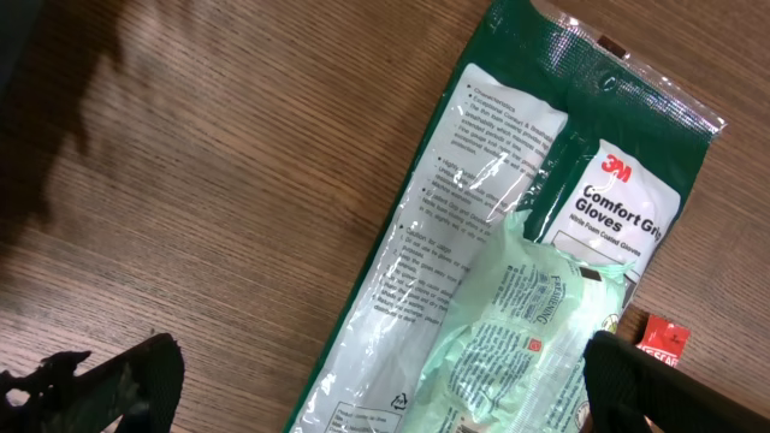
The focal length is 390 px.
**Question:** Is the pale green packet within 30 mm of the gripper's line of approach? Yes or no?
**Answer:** No.

